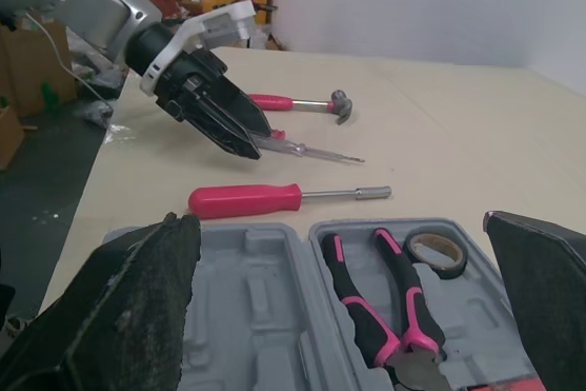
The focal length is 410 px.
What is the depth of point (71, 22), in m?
0.323
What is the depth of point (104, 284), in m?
0.061
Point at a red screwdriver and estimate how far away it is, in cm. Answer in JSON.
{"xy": [243, 199], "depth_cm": 31.0}
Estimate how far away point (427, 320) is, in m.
0.228
